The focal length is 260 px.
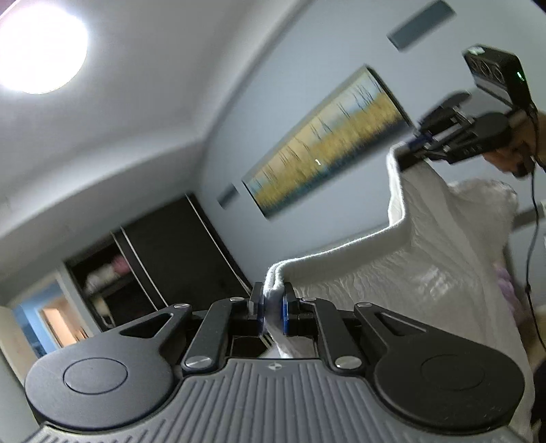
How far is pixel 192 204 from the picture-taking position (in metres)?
3.063

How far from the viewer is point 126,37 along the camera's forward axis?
1043mm

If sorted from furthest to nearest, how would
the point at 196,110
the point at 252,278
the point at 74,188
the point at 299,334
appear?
1. the point at 252,278
2. the point at 196,110
3. the point at 74,188
4. the point at 299,334

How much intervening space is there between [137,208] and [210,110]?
4.729 ft

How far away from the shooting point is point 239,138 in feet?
6.412

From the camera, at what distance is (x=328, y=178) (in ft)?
5.153

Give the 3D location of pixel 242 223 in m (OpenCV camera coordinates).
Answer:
(-0.333, -0.039, 2.495)

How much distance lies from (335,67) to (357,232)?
1.027 meters

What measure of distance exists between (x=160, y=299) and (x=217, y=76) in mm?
2283

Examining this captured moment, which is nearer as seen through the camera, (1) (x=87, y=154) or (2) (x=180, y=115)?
(1) (x=87, y=154)

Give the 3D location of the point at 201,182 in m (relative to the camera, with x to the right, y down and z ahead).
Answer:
(-0.816, -0.493, 2.678)

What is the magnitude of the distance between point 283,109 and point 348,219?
0.834 meters

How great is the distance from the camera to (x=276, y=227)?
2.156m

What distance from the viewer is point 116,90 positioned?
141.0 cm

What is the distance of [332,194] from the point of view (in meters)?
1.612

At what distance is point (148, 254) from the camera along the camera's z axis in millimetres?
2591

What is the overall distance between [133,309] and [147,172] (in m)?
1.636

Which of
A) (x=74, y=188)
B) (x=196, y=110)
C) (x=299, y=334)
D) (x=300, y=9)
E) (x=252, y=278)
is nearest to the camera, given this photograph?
(x=299, y=334)

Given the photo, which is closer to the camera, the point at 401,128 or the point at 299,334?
the point at 299,334

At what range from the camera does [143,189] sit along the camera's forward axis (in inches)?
97.48

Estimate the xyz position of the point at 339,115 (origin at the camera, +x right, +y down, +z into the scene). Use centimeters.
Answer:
(35.7, -62.8, 131.0)

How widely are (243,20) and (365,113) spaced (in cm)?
111.0

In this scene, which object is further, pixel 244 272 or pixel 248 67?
pixel 244 272
